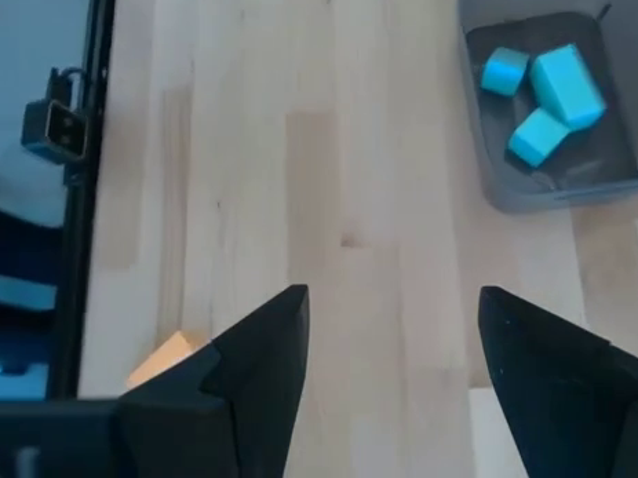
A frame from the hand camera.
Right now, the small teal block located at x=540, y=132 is 292 mm from the gripper tips.
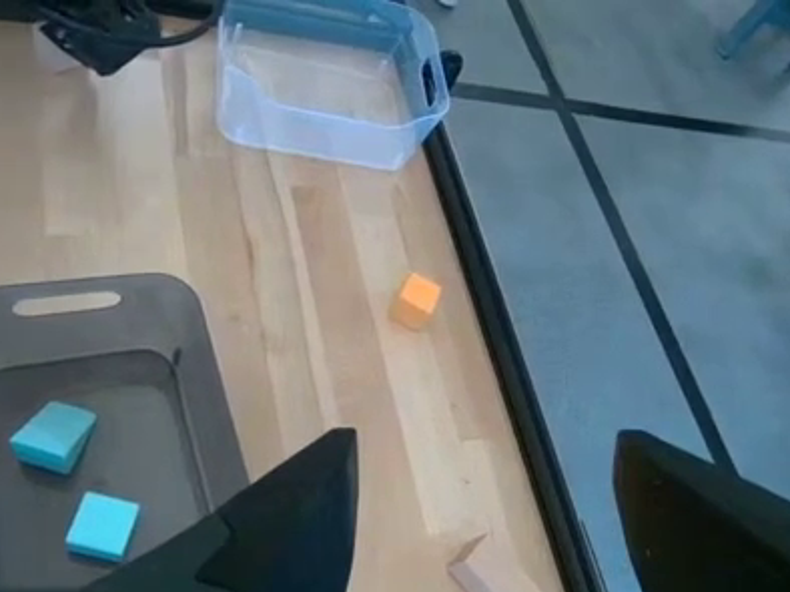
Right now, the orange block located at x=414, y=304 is 425 mm from the gripper tips.
